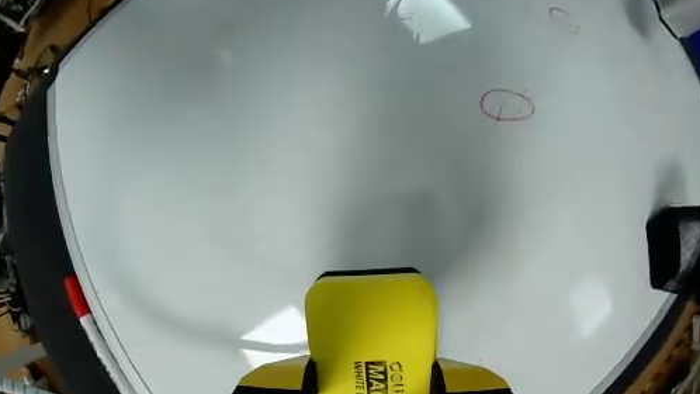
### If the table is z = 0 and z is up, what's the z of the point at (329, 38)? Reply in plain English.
Its height is 0.000 m.

